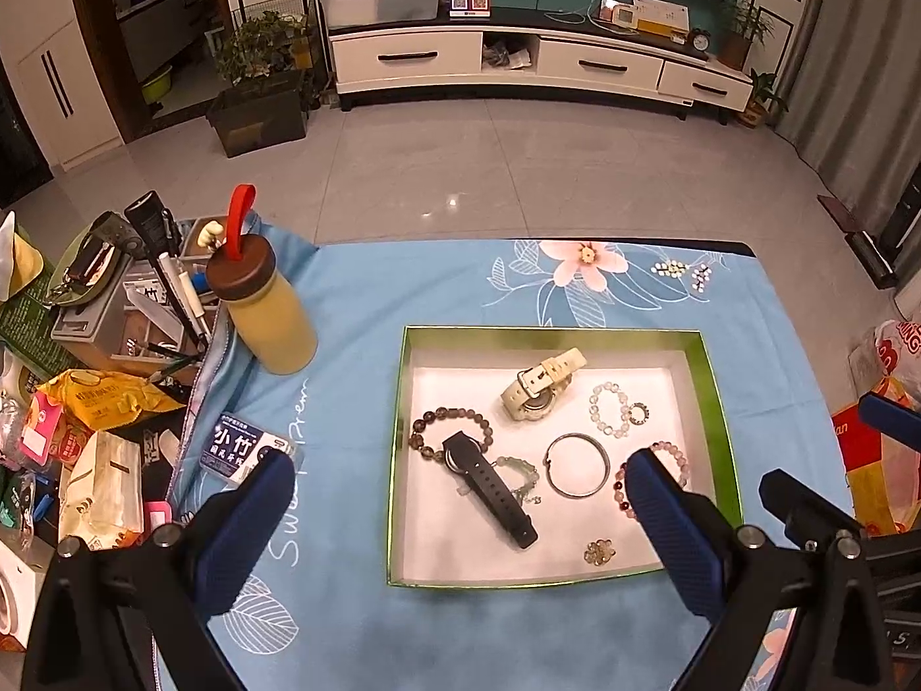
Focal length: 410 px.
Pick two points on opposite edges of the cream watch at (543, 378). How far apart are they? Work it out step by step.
Physical size ≈ 7.4 cm
Endpoints: (513, 419), (564, 352)
Size in pixels = sqrt((564 - 513)^2 + (419 - 352)^2) = 84 px
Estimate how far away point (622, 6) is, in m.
1.309
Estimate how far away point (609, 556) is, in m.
0.291
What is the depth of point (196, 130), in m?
1.553
